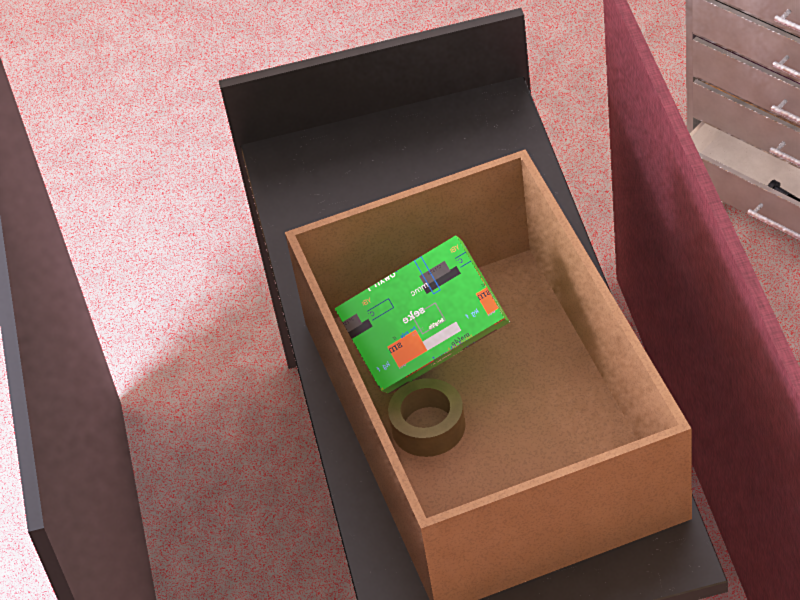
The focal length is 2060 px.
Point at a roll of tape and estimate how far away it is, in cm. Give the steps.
Position in the image: (418, 400)
Opposite edges: (421, 379), (432, 455)
Size in the image = √((432 − 421)² + (455 − 379)²) = 77 px
Actual size ≈ 12.2 cm
Depth = focal length × actual size / size in the image = 2060 × 12.2 / 77 = 326.4 cm
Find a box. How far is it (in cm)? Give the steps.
Position in the image: (422, 315)
Opposite edges: (359, 352), (484, 278)
Size in the image = √((484 − 359)² + (352 − 278)²) = 145 px
Actual size ≈ 21.9 cm
Depth = focal length × actual size / size in the image = 2060 × 21.9 / 145 = 311.1 cm
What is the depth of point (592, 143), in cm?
440.3
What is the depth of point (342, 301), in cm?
330.7
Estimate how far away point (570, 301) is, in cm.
322.4
